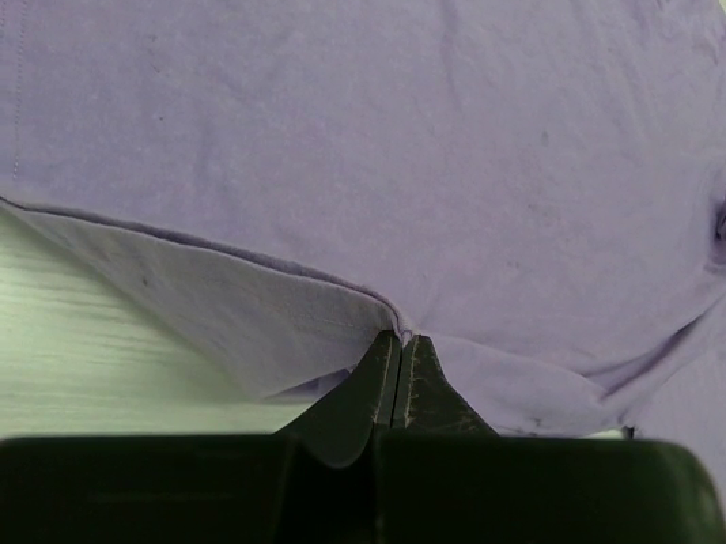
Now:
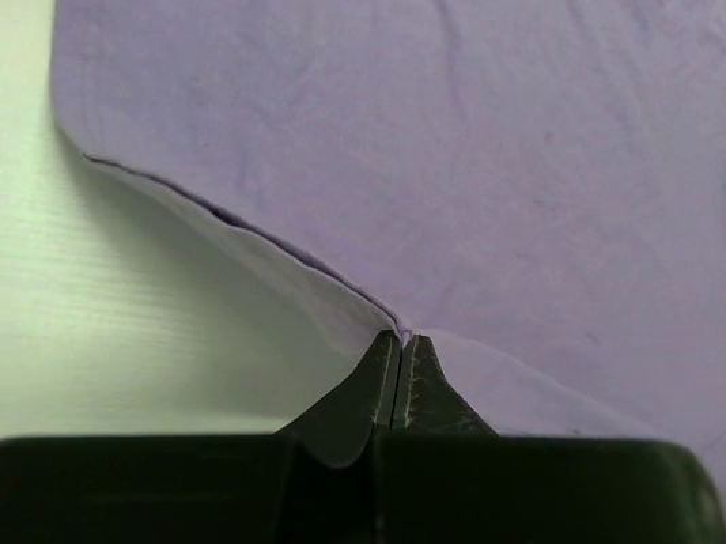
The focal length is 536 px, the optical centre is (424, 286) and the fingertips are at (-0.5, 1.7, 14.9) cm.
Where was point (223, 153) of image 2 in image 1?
[183, 129]
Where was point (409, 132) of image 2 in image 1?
[400, 120]
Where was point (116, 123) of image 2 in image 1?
[46, 85]
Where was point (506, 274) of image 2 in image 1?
[497, 283]
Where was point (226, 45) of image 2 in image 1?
[192, 0]
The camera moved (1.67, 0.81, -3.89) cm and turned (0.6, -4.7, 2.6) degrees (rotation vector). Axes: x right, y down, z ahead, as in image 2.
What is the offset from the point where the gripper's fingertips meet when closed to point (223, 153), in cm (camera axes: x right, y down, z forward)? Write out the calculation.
Match in image 1: (183, 129)
Lens distortion: small
Without the rotation = (183, 129) rotated by (-0.6, 4.7, -2.6) degrees = (228, 150)
Shift in x = 228 - 223 = 5 px, too small to triangulate
Estimated depth ~ 28.9 cm
Right of the camera = (x - centre x) * depth / focal length = (223 - 424) * 28.9 / 536 = -10.8 cm
Down from the camera = (y - centre y) * depth / focal length = (153 - 286) * 28.9 / 536 = -7.2 cm
From the fingertips = (right, down, depth) - fingertips = (-10.8, -7.2, 28.9) - (-0.5, 1.7, 14.9) = (-10.3, -8.9, 14.0) cm
Is that point where the fingertips would close? no
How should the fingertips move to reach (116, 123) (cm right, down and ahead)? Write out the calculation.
Match in image 1: (46, 85)
Lens distortion: small
Without the rotation = (46, 85) rotated by (-0.6, 4.7, -2.6) degrees = (102, 117)
Shift in x = 102 - 116 = -14 px
Pixels from centre = 102 - 424 = -322 px
Depth = (focal length * move right - pixels from centre * move ahead) / shift = (536 * 1.67 - (-322) * (-3.89)) / (-14) = (895.12 - 1252.58) / (-14) = -357.46 / (-14) = 25.5 cm
Right of the camera ~ -14.9 cm
Down from the camera ~ -7.9 cm
From the fingertips = (right, down, depth) - fingertips = (-14.9, -7.9, 25.5) - (-0.5, 1.7, 14.9) = (-14.4, -9.6, 10.6) cm
Is that point where the fingertips would close? no
